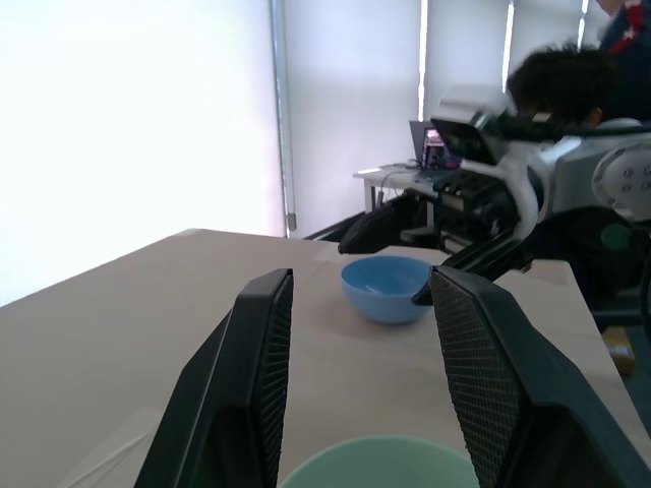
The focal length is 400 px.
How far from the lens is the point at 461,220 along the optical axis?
10.35 inches

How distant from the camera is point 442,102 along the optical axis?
24.9cm

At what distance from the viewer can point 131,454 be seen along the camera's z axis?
0.315 metres

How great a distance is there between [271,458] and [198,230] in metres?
0.857

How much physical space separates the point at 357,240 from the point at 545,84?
0.849 metres

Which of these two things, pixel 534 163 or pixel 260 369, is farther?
pixel 534 163

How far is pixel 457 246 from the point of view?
0.276m

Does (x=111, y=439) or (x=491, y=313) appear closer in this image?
(x=491, y=313)

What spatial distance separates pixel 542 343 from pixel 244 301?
0.053 meters

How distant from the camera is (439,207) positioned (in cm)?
27.6

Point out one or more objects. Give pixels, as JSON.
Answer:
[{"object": "blue bowl", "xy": [387, 289]}]

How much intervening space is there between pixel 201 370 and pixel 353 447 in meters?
0.217

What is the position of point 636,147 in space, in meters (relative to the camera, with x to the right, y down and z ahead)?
(0.207, -0.066, 0.265)

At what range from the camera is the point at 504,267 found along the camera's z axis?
25.3cm

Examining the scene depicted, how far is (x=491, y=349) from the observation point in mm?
66

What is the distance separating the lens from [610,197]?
28.3cm

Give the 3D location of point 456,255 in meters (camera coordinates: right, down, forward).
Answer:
(0.081, 0.006, 0.250)

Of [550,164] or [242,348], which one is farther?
[550,164]
